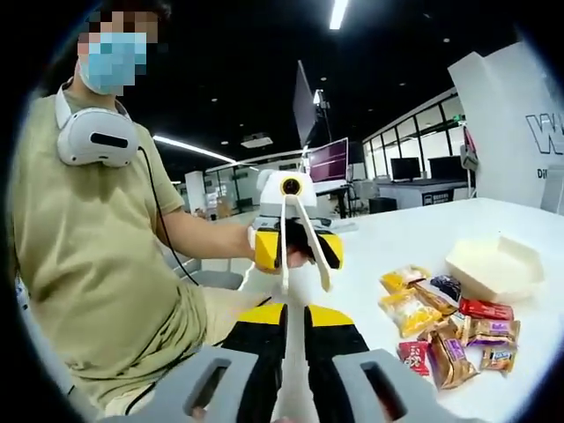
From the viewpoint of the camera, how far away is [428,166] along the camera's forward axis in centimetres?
304.9

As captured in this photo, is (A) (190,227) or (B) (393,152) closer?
(A) (190,227)

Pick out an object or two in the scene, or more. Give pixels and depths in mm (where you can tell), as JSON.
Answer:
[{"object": "white table", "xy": [397, 238], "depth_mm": 419}, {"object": "empty hexagonal container", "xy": [493, 264]}]

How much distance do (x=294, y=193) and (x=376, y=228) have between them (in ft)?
1.283

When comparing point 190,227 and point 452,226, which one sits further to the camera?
point 452,226

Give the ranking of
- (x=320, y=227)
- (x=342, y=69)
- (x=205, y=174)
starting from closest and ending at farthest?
(x=320, y=227)
(x=342, y=69)
(x=205, y=174)

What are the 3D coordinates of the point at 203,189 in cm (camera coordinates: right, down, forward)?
(-258.5, -90.5, 488.1)

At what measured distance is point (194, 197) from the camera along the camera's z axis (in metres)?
4.806

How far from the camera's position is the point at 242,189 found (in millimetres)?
4874

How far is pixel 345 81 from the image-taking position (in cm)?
236.7

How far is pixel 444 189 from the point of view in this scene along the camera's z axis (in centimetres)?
179.3

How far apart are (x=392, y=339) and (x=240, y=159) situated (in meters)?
5.325

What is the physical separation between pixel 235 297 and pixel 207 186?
5.373 meters

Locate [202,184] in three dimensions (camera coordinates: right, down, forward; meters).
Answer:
(-2.612, -1.059, 4.855)

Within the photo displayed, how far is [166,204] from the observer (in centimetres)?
33.2

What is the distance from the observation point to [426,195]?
184.4cm

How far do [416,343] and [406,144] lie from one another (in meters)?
4.784

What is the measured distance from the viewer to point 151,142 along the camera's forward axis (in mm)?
292
